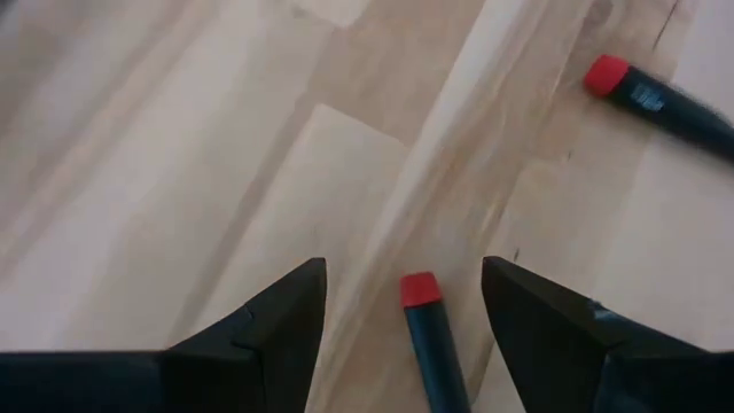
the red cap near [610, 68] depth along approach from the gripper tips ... 0.06 metres
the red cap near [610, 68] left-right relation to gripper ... right
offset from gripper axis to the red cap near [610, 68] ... right by 0.09 metres / up by 0.06 metres
